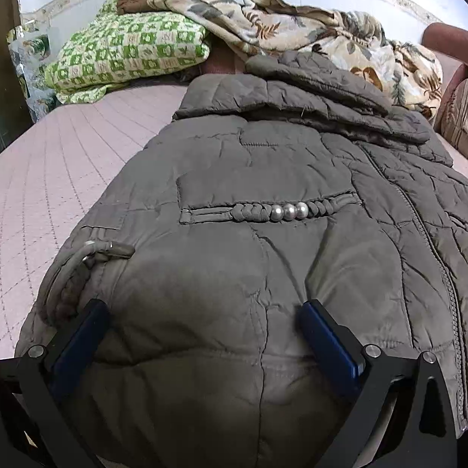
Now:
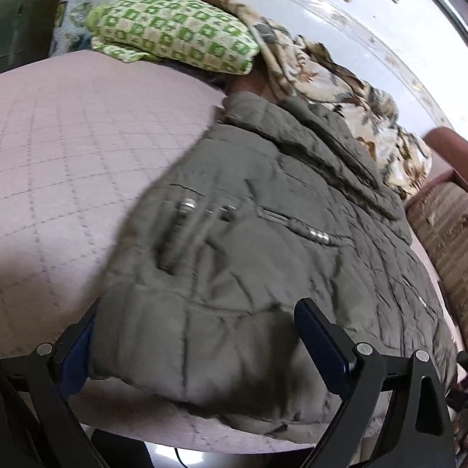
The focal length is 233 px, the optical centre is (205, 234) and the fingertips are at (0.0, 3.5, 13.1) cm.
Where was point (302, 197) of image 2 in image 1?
[266, 166]
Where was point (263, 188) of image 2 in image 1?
[192, 181]
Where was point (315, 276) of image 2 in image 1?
[276, 276]
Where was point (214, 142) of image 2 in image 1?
[146, 150]
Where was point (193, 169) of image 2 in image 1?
[106, 199]
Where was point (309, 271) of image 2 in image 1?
[263, 274]
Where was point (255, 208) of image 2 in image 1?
[179, 213]
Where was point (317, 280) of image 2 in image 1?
[280, 283]
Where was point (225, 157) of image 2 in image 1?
[149, 165]
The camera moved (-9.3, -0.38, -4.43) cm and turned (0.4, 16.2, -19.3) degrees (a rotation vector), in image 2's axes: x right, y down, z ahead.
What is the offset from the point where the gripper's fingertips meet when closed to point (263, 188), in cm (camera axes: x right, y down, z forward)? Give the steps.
In image 1: (192, 181)
Lens distortion: small
Without the rotation = (192, 181) rotated by (-0.4, -16.2, 19.3) degrees = (144, 168)
Shift in x = 144 − 263 = -119 px
Pixels from centre = 144 − 205 = -61 px
Depth = (focal length × move right − pixels from centre × move ahead) / shift = (233 × (-9.3) − (-61) × (-4.43)) / (-119) = (-2166.9 − 270.23) / (-119) = -2437.13 / (-119) = 20.5 cm
Right of the camera ≈ 5.3 cm
Down from the camera ≈ -4.2 cm
From the fingertips = (right, down, depth) − fingertips = (5.3, -4.2, 20.5) − (0.0, 3.5, 13.1) = (5.3, -7.7, 7.4) cm
If I closed now, would that point be between the fingertips? no
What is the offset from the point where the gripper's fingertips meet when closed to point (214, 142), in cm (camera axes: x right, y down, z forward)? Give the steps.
In image 1: (146, 150)
Lens distortion: small
Without the rotation = (146, 150) rotated by (-0.4, -16.2, 19.3) degrees = (106, 115)
Shift in x = 106 − 214 = -108 px
Pixels from centre = 106 − 205 = -99 px
Depth = (focal length × move right − pixels from centre × move ahead) / shift = (233 × (-9.3) − (-99) × (-4.43)) / (-108) = (-2166.9 − 438.57) / (-108) = -2605.47 / (-108) = 24.1 cm
Right of the camera ≈ 1.0 cm
Down from the camera ≈ -10.1 cm
From the fingertips = (right, down, depth) − fingertips = (1.0, -10.1, 24.1) − (0.0, 3.5, 13.1) = (1.0, -13.6, 11.0) cm
If I closed now, would that point be between the fingertips? no
